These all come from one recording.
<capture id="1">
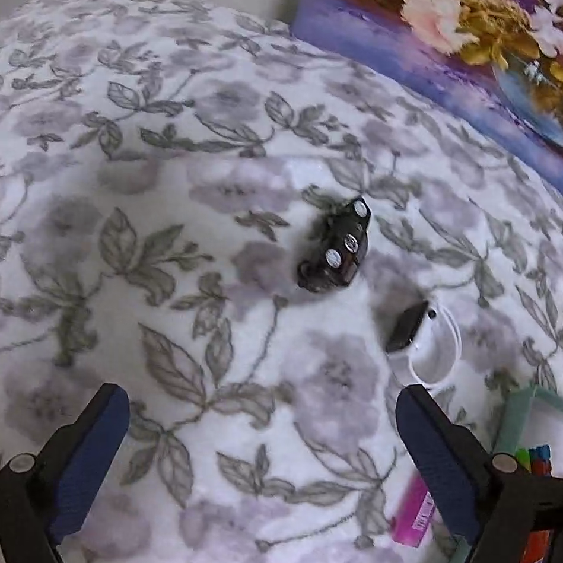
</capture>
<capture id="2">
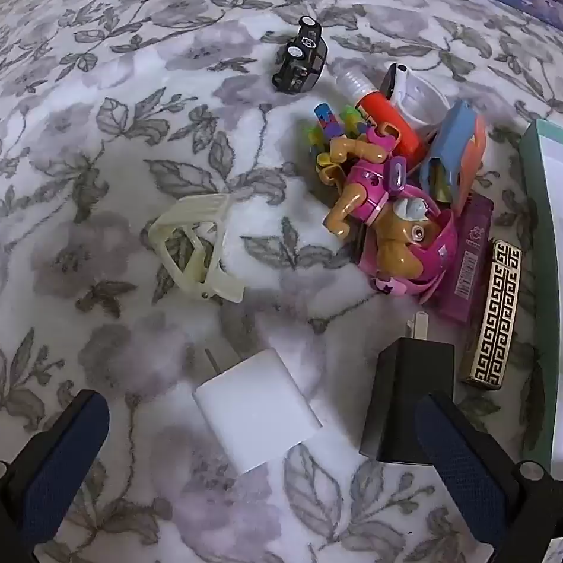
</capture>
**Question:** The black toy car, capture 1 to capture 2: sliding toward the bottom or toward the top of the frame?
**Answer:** Toward the top.

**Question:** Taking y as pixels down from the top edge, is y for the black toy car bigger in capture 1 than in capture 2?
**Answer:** Yes.

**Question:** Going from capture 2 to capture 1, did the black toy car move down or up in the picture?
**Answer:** Down.

